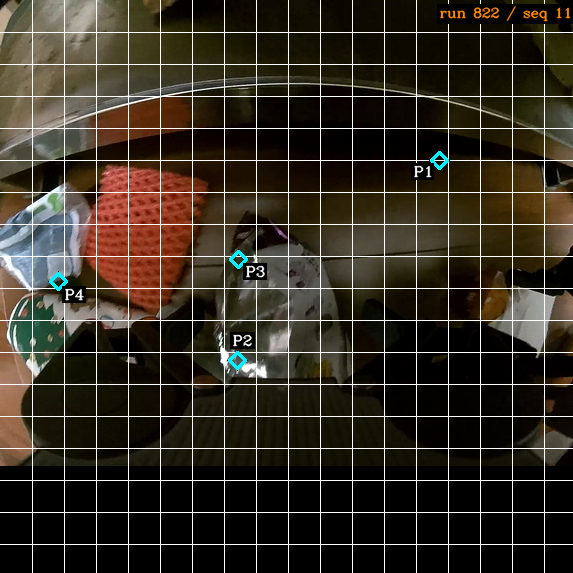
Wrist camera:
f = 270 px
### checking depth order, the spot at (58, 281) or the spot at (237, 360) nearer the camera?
the spot at (237, 360)

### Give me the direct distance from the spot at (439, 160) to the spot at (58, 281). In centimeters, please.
33.2 cm

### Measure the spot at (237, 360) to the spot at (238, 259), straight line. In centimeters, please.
4.7 cm

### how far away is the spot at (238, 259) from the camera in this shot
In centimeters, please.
12.1 cm

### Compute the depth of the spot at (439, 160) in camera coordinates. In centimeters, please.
19.0 cm

